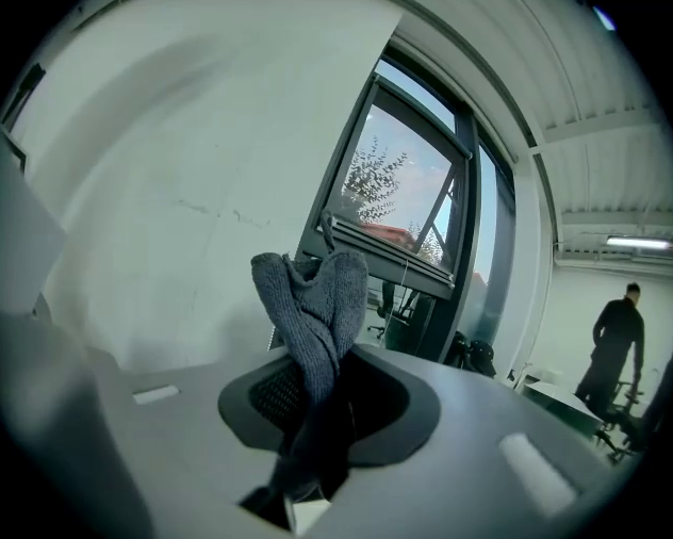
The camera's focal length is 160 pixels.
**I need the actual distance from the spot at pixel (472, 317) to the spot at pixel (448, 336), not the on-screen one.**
Approximately 64.9 cm.

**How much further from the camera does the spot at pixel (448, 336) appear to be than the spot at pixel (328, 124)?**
49.8 cm behind.

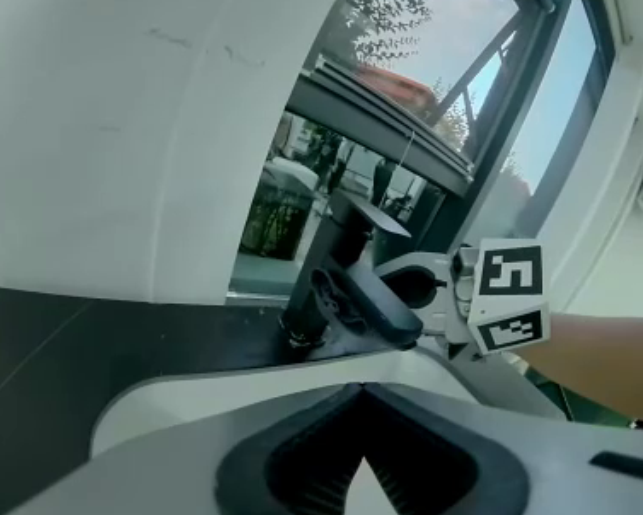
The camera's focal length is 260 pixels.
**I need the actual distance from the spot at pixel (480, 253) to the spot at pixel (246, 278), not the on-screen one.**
Approximately 81.4 cm.

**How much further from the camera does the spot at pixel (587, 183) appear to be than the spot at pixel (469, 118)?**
26.1 cm behind.

